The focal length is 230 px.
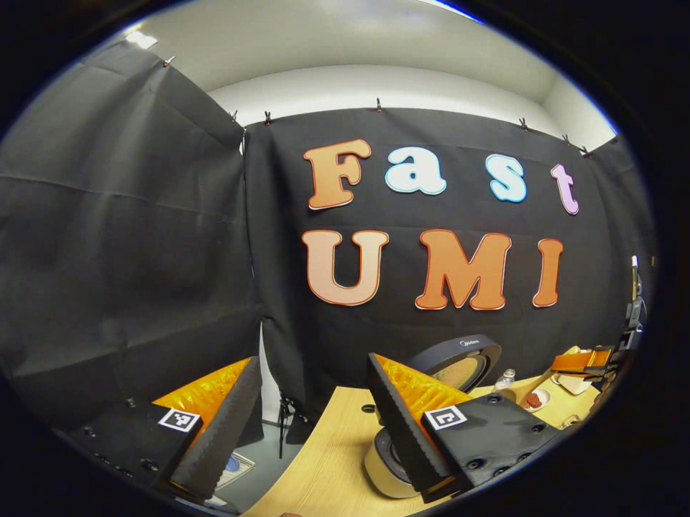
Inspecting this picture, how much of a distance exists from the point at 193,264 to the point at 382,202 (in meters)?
0.686

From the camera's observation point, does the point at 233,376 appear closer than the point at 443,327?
Yes

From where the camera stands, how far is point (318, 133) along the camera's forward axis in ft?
2.875

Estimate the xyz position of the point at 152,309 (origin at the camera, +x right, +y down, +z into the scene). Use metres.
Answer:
(-0.448, 0.141, 0.388)

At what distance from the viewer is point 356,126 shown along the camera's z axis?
85.1 centimetres

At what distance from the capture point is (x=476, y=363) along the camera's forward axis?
1.098ft

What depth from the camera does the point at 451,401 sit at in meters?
0.082

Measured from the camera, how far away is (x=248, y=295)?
0.847m

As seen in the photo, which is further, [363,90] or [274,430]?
[274,430]

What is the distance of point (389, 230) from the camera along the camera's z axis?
2.673 ft

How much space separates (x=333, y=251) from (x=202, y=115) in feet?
2.642

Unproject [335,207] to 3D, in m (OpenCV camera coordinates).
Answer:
(-0.033, -0.219, 0.858)

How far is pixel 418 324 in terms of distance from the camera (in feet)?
2.588

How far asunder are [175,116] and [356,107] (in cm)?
79.0

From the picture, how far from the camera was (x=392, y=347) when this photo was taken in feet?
2.647

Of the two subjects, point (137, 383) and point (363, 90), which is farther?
point (363, 90)

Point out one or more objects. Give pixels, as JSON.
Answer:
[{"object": "rice cooker", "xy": [386, 465]}, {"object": "wooden table", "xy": [331, 459]}]

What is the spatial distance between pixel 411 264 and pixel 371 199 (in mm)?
305
